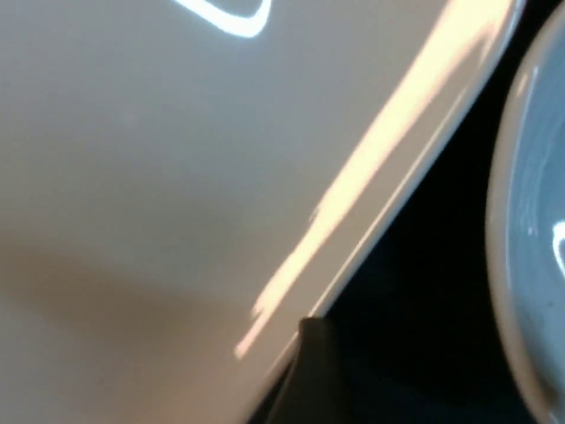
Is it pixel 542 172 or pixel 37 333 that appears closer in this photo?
pixel 37 333

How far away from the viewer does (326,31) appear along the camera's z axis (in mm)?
129

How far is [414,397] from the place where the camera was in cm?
15.4

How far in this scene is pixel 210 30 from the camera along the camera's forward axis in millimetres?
126

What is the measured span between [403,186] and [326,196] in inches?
0.82

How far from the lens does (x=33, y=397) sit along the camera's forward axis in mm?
125

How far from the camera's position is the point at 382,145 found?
13.6 cm

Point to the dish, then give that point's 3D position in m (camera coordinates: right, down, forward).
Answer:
(555, 148), at (0.074, -0.017, 0.148)

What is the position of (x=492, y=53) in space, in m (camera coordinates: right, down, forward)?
(0.054, -0.041, 0.141)

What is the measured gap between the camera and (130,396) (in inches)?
5.14

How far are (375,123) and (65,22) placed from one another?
0.08 m

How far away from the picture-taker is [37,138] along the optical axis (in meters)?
0.12

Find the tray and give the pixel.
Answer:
(193, 196)

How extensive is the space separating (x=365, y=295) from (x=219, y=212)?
0.05 m

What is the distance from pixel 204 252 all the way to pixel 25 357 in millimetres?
48

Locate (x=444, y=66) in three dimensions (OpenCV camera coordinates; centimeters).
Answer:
(4.1, -3.7, 13.7)

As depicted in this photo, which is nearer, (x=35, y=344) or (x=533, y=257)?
(x=35, y=344)

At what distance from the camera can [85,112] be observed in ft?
0.40
